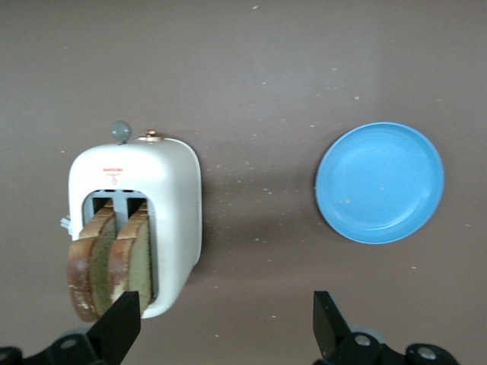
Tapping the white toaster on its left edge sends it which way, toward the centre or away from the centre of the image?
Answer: toward the centre
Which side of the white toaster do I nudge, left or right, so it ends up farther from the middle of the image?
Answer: right
